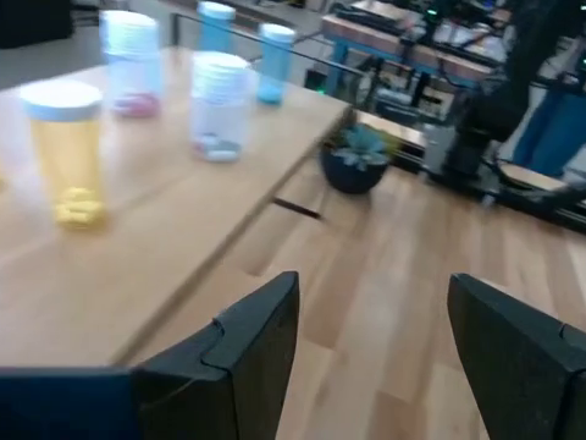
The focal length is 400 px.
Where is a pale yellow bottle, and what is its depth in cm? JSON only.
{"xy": [62, 103], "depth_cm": 15.2}
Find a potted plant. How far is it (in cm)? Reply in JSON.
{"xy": [355, 154], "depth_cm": 48.9}
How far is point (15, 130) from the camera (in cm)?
23.6
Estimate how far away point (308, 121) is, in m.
0.348
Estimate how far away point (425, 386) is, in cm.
33.6
